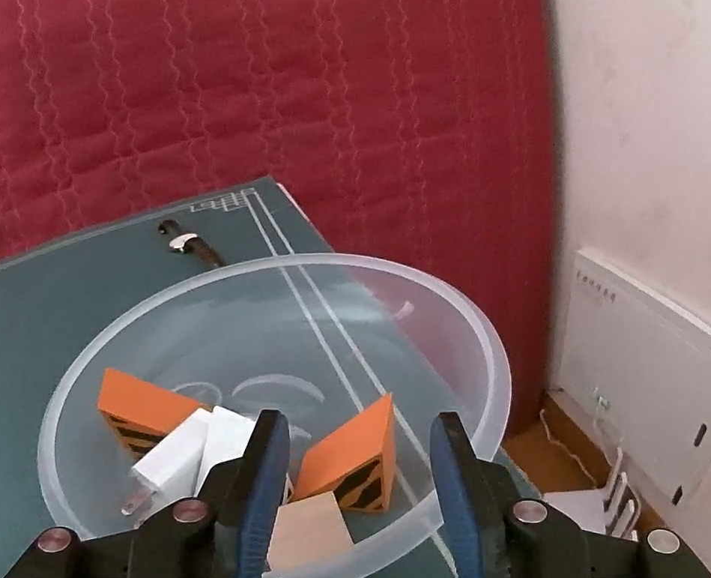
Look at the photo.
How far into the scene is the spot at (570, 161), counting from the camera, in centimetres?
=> 75.3 cm
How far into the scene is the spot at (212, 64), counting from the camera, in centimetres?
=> 53.5 cm
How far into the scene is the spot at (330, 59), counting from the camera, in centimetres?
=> 57.9 cm
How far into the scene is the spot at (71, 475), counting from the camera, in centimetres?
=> 16.3 cm
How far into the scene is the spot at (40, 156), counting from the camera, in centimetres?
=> 50.4 cm
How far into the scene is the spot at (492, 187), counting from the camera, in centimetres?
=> 73.6 cm
